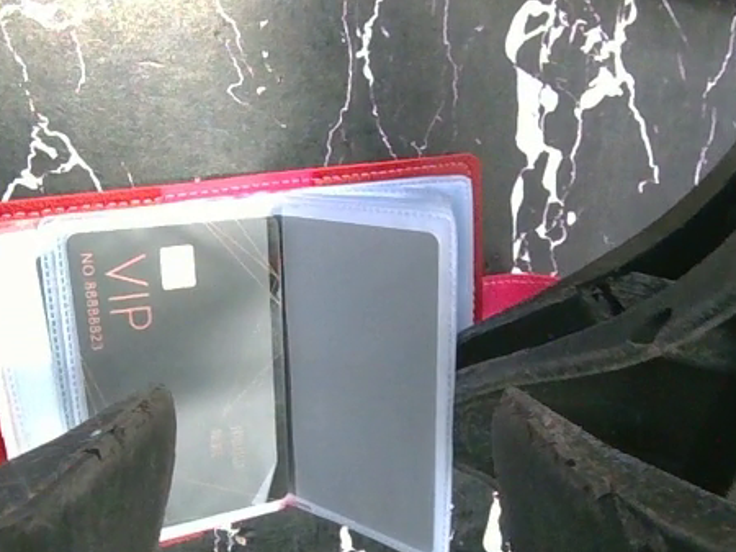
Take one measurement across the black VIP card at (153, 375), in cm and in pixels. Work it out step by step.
True size ≈ 5.3 cm
Endpoints: (84, 381), (282, 366)
Apparent size = sqrt((282 - 84)^2 + (381 - 366)^2) = 199 px
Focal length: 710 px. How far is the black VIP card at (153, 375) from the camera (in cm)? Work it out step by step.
Depth = focal length * true size / apparent size = 710 * 5.3 / 199 = 18.9 cm
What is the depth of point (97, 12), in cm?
16.7
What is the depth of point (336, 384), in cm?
19.3
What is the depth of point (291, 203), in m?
0.193
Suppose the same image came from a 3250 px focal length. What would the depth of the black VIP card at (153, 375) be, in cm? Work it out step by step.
Depth = focal length * true size / apparent size = 3250 * 5.3 / 199 = 86.6 cm
